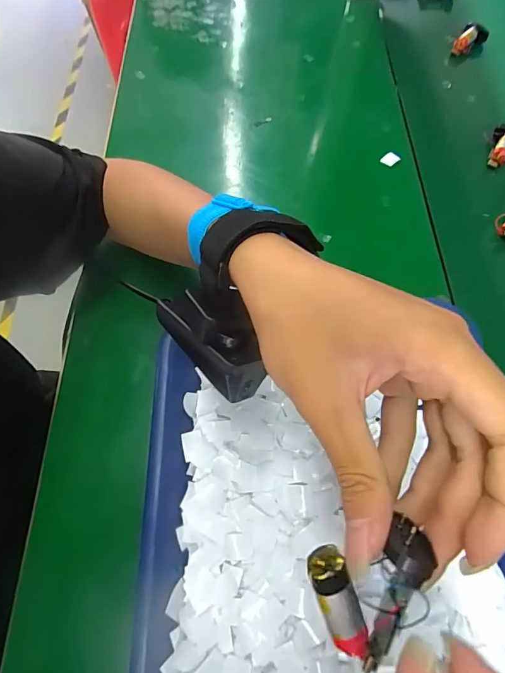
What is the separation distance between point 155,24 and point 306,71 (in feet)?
0.73

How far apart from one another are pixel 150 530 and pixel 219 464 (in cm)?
6.0

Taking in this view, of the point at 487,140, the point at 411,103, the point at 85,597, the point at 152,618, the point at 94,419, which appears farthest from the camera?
the point at 411,103

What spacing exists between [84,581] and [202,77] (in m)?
0.53

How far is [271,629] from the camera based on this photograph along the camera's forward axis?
0.27 metres

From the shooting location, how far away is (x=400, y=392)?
0.18 meters

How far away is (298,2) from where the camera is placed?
56.6cm

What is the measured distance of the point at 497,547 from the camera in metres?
0.13

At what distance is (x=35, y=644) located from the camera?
11.64 inches

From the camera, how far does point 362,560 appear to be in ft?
0.47

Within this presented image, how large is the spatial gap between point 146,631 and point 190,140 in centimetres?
47.1

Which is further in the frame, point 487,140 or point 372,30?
point 372,30

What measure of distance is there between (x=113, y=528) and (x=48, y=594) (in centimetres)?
5.4

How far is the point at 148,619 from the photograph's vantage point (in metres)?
0.27

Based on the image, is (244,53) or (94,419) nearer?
(94,419)

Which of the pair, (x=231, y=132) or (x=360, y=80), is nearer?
(x=231, y=132)

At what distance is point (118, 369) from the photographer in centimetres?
35.9

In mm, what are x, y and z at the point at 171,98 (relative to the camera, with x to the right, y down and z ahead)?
(-95, -281, 486)

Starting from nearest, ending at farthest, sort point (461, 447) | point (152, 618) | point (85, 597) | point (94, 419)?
point (461, 447)
point (152, 618)
point (85, 597)
point (94, 419)

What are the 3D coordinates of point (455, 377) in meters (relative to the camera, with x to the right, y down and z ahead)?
(0.065, 0.013, 0.131)

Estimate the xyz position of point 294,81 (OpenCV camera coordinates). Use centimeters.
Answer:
(5.3, -32.0, 50.5)

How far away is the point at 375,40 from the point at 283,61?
14.0cm

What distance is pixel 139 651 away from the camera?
0.27 metres
